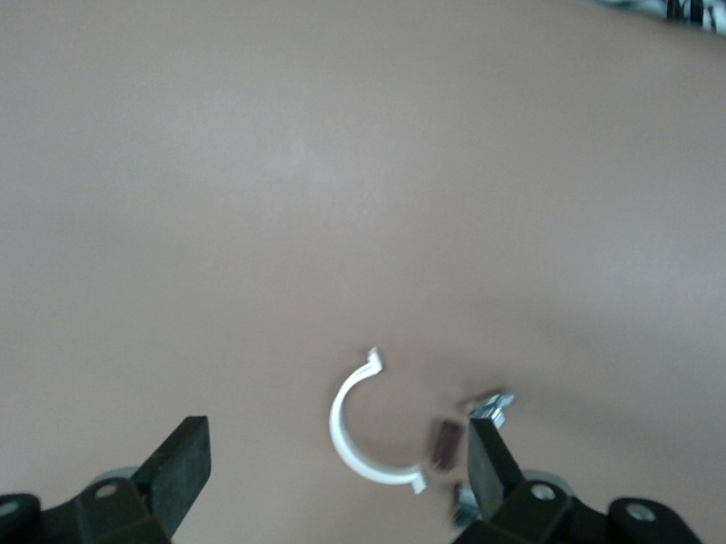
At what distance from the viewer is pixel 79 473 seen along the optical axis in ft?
2.192

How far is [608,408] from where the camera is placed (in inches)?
22.22

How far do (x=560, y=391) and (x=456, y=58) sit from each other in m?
0.445

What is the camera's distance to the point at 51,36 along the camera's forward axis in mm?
603

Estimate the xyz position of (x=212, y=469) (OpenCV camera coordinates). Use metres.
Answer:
(-0.226, 0.283, 0.640)

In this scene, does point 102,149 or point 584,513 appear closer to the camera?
point 584,513

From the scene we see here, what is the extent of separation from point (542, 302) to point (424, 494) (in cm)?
30.9

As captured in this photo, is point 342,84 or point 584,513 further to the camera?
point 342,84

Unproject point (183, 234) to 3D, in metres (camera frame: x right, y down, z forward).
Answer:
(-0.255, -0.060, 0.609)

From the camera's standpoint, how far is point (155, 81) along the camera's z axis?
0.592 meters

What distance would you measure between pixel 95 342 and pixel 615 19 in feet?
2.667

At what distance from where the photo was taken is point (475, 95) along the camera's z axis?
1.790 ft

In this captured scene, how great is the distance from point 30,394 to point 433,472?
2.018ft

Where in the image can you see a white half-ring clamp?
[339,434]

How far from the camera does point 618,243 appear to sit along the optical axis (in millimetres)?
543

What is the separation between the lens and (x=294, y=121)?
57.6 cm

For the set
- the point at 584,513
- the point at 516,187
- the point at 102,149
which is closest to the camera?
the point at 584,513

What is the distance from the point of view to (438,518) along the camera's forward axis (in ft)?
1.990
